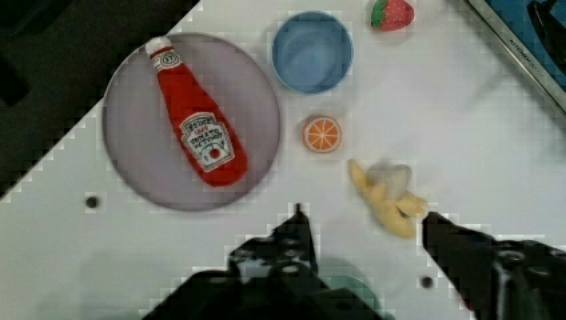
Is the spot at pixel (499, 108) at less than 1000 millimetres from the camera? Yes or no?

Yes.

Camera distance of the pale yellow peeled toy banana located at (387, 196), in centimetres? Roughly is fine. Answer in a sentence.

The camera is separated from the pale yellow peeled toy banana located at (387, 196) by 57 centimetres.

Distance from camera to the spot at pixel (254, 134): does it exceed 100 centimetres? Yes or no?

No.

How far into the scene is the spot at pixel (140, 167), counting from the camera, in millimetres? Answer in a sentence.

The camera is separated from the spot at pixel (140, 167) by 570 millimetres.

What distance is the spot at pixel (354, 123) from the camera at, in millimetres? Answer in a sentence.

The camera is separated from the spot at pixel (354, 123) by 587 millimetres.

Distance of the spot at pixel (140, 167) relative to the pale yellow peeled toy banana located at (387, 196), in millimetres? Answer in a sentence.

The pale yellow peeled toy banana located at (387, 196) and the spot at pixel (140, 167) are 344 millimetres apart.

